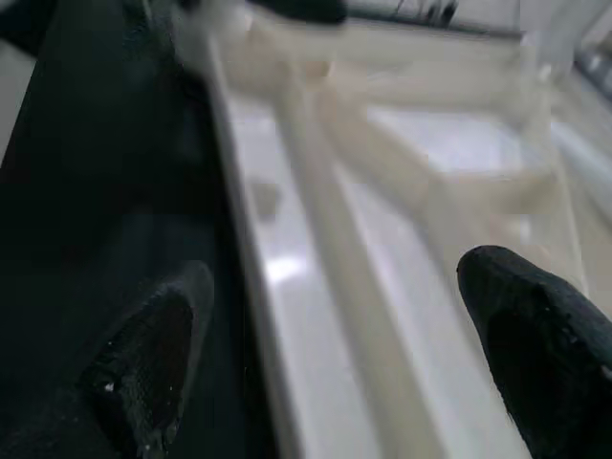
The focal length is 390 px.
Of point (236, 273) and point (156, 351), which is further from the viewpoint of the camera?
point (236, 273)

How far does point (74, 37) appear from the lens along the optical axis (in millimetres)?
293

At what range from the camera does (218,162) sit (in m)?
0.26

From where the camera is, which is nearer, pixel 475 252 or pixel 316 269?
pixel 475 252

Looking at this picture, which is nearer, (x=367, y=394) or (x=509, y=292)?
(x=509, y=292)

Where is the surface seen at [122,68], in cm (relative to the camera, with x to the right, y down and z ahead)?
(-13.7, -11.7, 28.7)

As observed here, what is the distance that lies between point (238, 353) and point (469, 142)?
0.26 meters

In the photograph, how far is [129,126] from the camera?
257mm

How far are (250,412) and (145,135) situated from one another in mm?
185

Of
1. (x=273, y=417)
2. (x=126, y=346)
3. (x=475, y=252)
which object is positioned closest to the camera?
(x=126, y=346)

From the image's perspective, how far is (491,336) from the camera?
0.268ft

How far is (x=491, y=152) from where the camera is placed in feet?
1.07

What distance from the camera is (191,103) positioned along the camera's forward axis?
0.28 meters

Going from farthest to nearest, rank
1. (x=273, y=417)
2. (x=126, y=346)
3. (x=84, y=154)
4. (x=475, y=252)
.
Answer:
(x=84, y=154) > (x=273, y=417) > (x=475, y=252) > (x=126, y=346)

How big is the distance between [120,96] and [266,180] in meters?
0.13

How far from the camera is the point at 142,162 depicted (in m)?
0.24

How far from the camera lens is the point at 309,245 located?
22.0 centimetres

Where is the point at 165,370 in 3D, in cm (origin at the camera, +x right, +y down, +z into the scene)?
(-2.6, 2.7, 7.3)

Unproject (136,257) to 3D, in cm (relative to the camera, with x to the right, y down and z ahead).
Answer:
(-9.0, 1.7, 20.5)

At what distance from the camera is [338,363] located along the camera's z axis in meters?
0.18

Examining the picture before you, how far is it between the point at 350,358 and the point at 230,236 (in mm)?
94

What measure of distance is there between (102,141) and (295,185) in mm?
126

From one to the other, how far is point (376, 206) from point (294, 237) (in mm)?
66
